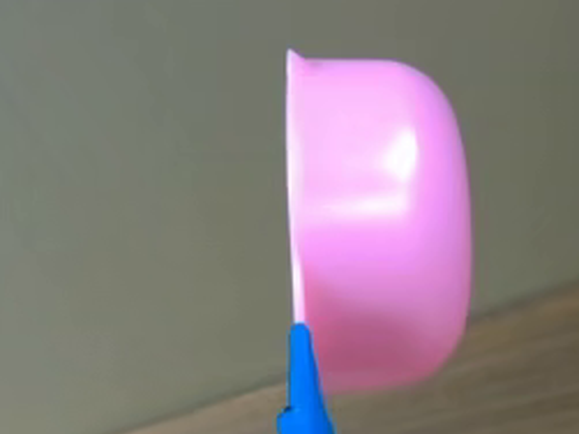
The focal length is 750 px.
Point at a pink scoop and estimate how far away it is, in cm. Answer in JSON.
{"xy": [374, 148], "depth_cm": 12.9}
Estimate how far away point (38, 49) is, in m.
0.452
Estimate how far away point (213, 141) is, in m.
0.501
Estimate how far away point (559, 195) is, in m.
0.548
